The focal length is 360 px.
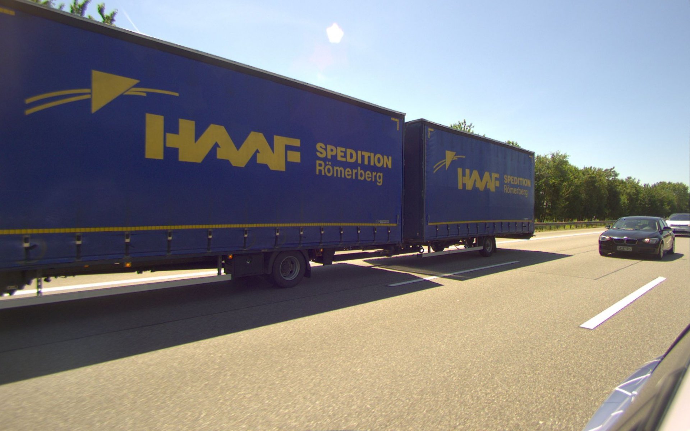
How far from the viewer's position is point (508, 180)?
13.1 meters

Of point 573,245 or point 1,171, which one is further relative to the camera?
point 573,245

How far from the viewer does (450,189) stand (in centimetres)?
1058

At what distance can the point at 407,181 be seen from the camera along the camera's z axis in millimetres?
9206

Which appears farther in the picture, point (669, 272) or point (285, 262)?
point (669, 272)

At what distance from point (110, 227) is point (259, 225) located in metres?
2.27

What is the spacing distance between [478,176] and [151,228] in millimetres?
9812

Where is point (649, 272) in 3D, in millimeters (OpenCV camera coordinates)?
(7623, 1445, 8807)

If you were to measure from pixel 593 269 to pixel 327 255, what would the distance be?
7044mm

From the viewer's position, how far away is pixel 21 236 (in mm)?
4499

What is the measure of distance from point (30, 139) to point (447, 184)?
9.24 m

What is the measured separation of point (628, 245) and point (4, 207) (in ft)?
53.2

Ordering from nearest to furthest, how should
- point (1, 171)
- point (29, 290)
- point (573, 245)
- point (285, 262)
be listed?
1. point (1, 171)
2. point (29, 290)
3. point (285, 262)
4. point (573, 245)

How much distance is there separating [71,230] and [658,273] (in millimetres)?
12056

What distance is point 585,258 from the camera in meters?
11.8

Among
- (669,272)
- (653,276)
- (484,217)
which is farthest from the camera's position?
(484,217)

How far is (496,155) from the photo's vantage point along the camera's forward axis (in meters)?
12.4

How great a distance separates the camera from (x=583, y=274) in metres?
8.47

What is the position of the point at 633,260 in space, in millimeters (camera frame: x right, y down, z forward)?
(9166, 1468, 11178)

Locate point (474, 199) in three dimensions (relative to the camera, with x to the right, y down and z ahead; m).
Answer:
(4.33, -0.36, 11.50)

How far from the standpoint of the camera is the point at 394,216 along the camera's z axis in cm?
893

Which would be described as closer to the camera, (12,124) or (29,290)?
(12,124)

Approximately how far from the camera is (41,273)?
4.61m
